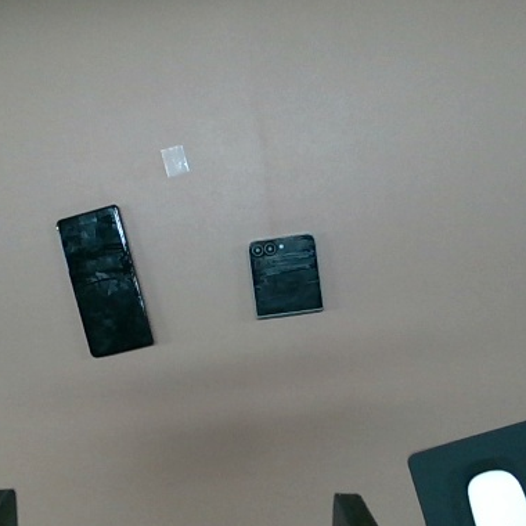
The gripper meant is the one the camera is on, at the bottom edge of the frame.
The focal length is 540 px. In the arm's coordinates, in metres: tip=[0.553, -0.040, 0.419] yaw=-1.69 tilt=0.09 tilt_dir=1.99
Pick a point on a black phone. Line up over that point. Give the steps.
Black phone: at (110, 296)
Going straight down, the gripper lands at: (230, 307)
Error right in the picture ≈ -0.130 m
Error up in the picture ≈ 0.014 m
Picture right, in the arm's axes = (cos(yaw), sin(yaw)) = (cos(-1.69), sin(-1.69)) = (-0.119, -0.993)
Picture up, in the arm's axes = (-sin(yaw), cos(yaw)) = (0.993, -0.119)
Move = error right * picture right + error up * picture up = -0.130 * (-0.119, -0.993) + 0.014 * (0.993, -0.119) = (0.029, 0.127) m
Target = tip + move = (0.553, -0.040) + (0.029, 0.127) = (0.582, 0.087) m
Distance to move = sqrt(0.029^2 + 0.127^2) = 0.130 m
Lined up before moving (within 0.02 m)? 0.130 >= 0.02, so no
